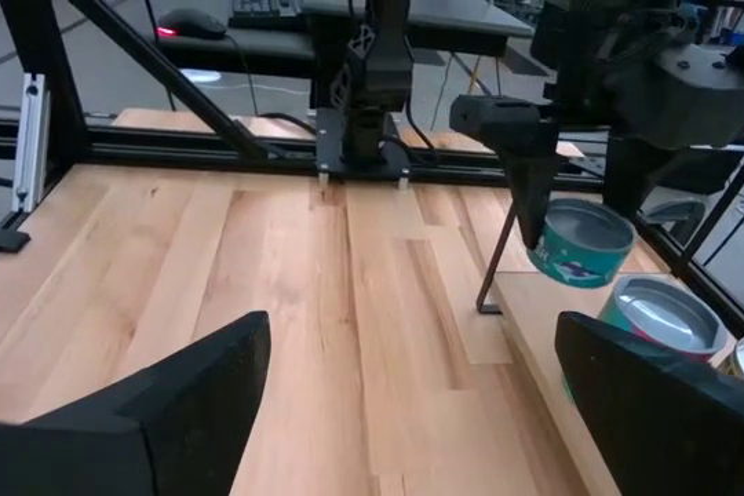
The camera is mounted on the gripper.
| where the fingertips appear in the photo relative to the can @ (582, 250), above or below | below |
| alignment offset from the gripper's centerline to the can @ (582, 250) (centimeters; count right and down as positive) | [+12.0, +4.5] |
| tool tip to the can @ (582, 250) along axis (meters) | 0.173 |
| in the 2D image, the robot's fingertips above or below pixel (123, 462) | above |
